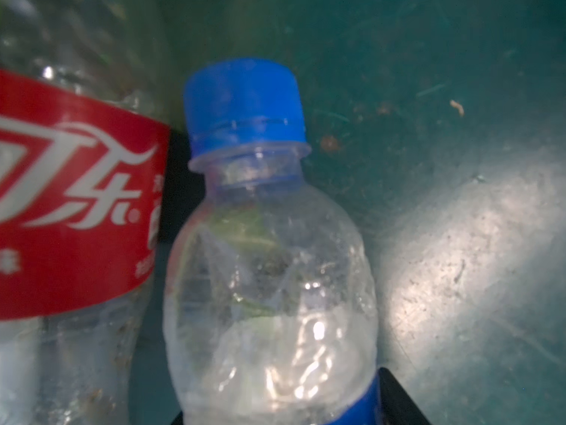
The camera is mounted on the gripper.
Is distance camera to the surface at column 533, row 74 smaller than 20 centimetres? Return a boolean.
true

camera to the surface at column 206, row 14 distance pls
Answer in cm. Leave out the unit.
9.0

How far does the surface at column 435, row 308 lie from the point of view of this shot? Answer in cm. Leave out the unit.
8.8

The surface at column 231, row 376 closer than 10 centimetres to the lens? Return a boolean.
true

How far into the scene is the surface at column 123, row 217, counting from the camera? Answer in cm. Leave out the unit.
6.9

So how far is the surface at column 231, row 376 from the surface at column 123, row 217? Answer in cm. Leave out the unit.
4.7

